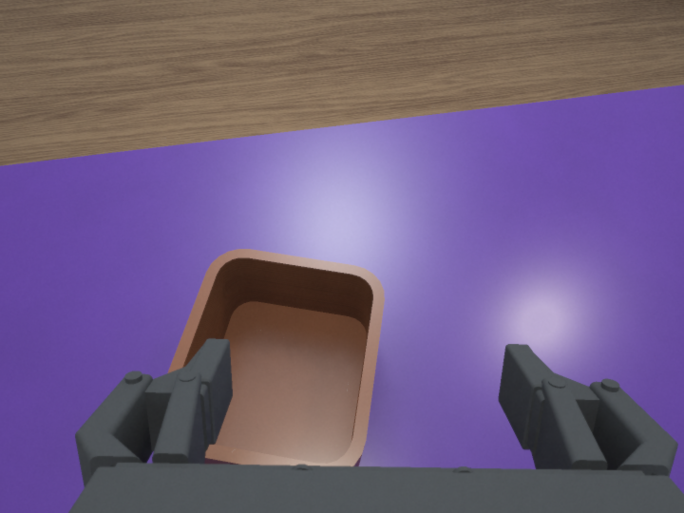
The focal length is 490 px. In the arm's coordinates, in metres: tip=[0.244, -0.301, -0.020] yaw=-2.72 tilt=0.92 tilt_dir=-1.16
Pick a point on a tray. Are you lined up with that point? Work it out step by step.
Tray: at (290, 356)
Spot straight below the gripper: (361, 397)
Error right in the picture ≈ -0.032 m
Error up in the picture ≈ 0.033 m
Picture right, in the arm's axes = (cos(yaw), sin(yaw)) = (cos(-2.72), sin(-2.72)) = (-0.912, -0.409)
Picture up, in the arm's axes = (-sin(yaw), cos(yaw)) = (0.409, -0.912)
Move = error right · picture right + error up · picture up = -0.032 · (-0.912, -0.409) + 0.033 · (0.409, -0.912) = (0.043, -0.017) m
New position = tip + move = (0.244, -0.301) + (0.043, -0.017) = (0.287, -0.318) m
Distance to move = √(0.043² + (-0.017)²) = 0.046 m
Lined up (within 0.02 m)? 0.046 ≥ 0.02, so no
